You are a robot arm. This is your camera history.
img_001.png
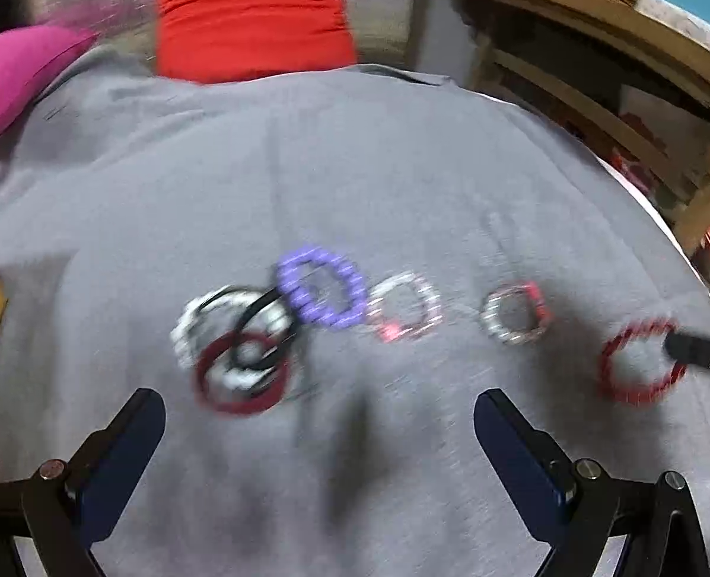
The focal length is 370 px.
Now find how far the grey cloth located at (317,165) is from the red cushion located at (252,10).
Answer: Approx. 51.1 cm
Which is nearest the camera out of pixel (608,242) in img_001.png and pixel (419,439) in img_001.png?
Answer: Pixel (419,439) in img_001.png
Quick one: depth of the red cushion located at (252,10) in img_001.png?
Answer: Approx. 54.6 cm
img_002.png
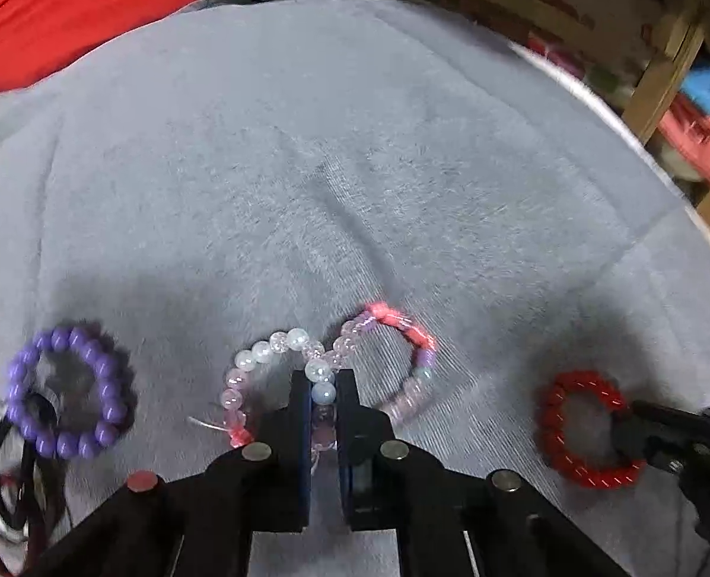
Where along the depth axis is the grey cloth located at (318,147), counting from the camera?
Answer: Approx. 20.3 cm
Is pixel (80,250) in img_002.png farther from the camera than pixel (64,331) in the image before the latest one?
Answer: No
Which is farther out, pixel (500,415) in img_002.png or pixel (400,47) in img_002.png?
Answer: Pixel (400,47) in img_002.png
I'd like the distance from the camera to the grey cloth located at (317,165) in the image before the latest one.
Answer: Approx. 32.6 cm
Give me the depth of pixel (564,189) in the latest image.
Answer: Approx. 21.2 cm
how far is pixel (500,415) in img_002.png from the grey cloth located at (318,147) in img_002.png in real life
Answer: Approx. 17.2 cm
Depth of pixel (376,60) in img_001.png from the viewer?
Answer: Approx. 82.7 cm
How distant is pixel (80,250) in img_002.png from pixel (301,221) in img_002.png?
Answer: Approx. 12.4 cm
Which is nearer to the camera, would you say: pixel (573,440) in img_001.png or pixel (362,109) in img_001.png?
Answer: Pixel (573,440) in img_001.png
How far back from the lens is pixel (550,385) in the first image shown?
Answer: Approx. 20.3 cm
